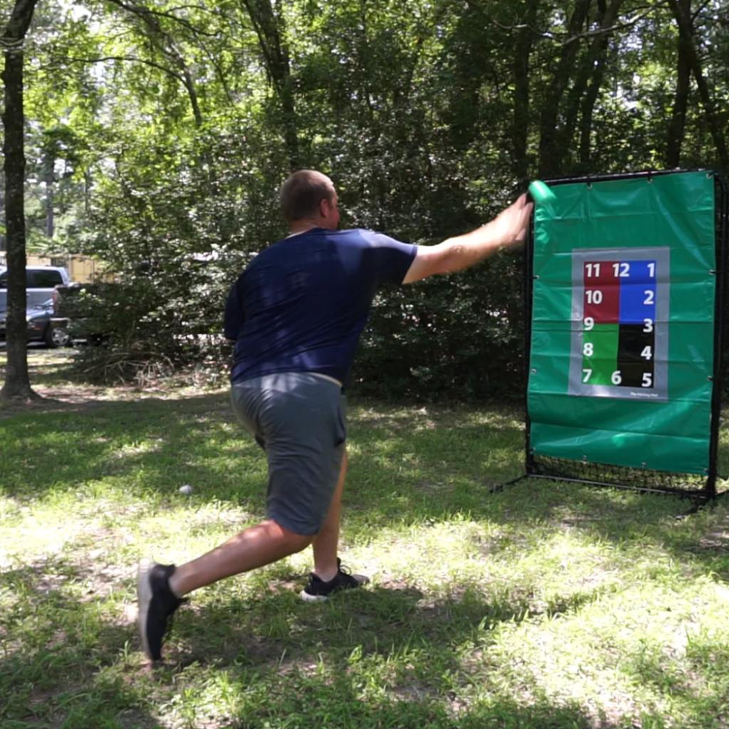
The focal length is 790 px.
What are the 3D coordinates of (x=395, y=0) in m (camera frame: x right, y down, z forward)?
(0.39, -4.64, 10.07)

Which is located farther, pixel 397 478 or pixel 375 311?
pixel 375 311

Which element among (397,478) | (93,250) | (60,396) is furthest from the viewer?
(93,250)

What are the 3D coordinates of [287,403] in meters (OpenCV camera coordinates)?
(-0.31, 0.15, 3.13)

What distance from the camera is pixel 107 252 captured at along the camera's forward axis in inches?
507

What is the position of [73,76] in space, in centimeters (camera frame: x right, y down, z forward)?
(-508, -503, 1383)

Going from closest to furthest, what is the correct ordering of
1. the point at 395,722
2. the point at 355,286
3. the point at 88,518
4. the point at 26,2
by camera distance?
the point at 395,722
the point at 355,286
the point at 88,518
the point at 26,2

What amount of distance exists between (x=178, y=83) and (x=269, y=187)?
963cm

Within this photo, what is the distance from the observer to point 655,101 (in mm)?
10083

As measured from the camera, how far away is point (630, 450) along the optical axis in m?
5.54

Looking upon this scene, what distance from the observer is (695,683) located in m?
2.90

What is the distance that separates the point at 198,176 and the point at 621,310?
8.23 meters

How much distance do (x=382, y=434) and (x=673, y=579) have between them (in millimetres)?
4139

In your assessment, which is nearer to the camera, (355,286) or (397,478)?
(355,286)

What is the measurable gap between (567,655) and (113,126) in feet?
61.3

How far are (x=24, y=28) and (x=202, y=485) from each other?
21.0 feet

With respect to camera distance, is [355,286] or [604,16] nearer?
[355,286]

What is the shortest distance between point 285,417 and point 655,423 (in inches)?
129

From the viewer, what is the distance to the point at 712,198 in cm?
514

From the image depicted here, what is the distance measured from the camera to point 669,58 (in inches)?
454

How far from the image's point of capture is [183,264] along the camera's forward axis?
12.4m

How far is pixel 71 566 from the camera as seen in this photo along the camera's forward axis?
4239 millimetres

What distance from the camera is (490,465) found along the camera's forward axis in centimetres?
652
